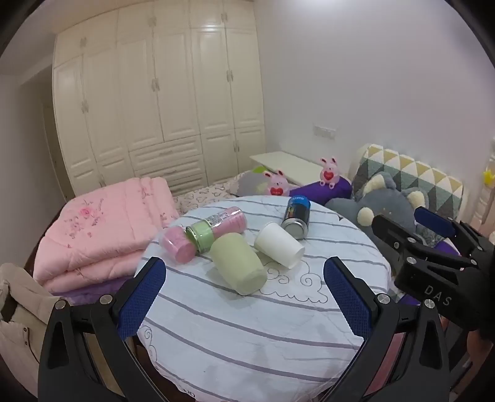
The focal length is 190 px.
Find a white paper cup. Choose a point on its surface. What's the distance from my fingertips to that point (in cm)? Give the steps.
Where the fingertips would meet: at (243, 253), depth ≈ 13.1 cm
White paper cup: at (274, 242), depth ≈ 36.1 cm
Forward = object depth - fingertip depth = 36.1 - 13.1 = 23.0 cm
Right of the fingertips ≈ 6.0 cm
Down from the fingertips ≈ 4.0 cm
Straight-line distance = √(forward² + right² + down²) = √(23.0² + 6.0² + 4.0²) = 24.1 cm
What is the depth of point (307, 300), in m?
0.29
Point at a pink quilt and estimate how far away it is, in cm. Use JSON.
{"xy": [100, 235], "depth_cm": 73.1}
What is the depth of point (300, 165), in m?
1.56
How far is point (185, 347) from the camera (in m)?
0.22
